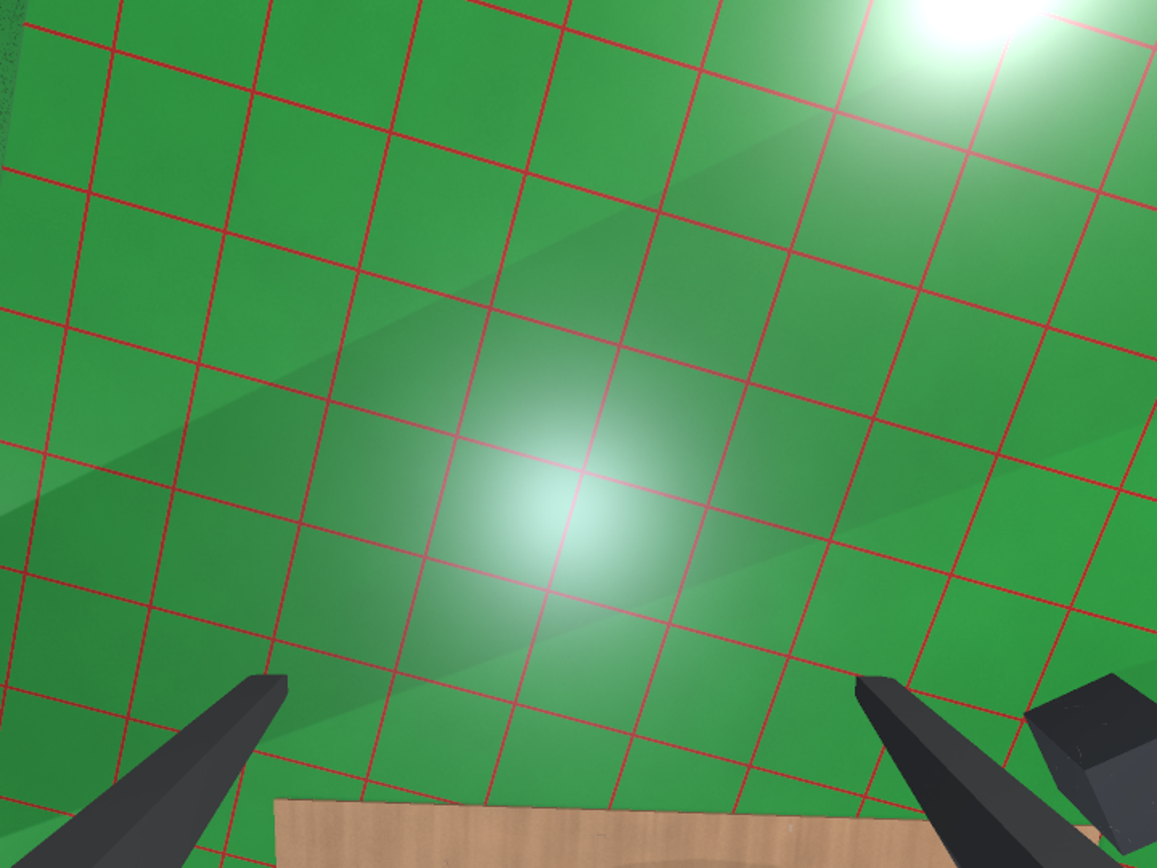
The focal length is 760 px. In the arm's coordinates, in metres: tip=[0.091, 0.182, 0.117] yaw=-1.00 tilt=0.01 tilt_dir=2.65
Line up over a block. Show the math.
Block: at (1104, 757)
Spot straight below the gripper: (575, 547)
Error right in the picture ≈ 0.138 m
Error up in the picture ≈ -0.048 m
Picture right, in the arm's axes = (cos(yaw), sin(yaw)) = (cos(-1.00), sin(-1.00)) = (0.540, -0.841)
Picture up, in the arm's axes = (-sin(yaw), cos(yaw)) = (0.841, 0.540)
Move = error right · picture right + error up · picture up = 0.138 · (0.540, -0.841) + (-0.048) · (0.841, 0.540) = (0.034, -0.142) m
Goal = tip + move = (0.091, 0.182) + (0.034, -0.142) = (0.125, 0.040) m
Distance to move = √(0.034² + (-0.142)²) = 0.146 m
Lined up before moving (within 0.02 m)? 0.146 ≥ 0.02, so no
